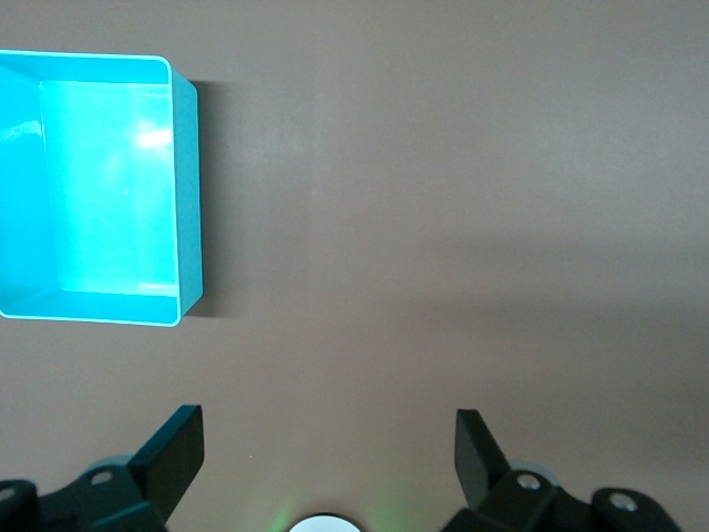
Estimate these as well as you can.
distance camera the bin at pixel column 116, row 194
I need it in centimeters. 61.5 cm
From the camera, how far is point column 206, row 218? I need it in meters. 0.616 m
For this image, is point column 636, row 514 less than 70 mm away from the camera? no
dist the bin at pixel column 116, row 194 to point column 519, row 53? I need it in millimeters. 589 mm
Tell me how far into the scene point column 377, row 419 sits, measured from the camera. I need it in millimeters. 671 mm
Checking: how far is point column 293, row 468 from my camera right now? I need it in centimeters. 69.4 cm
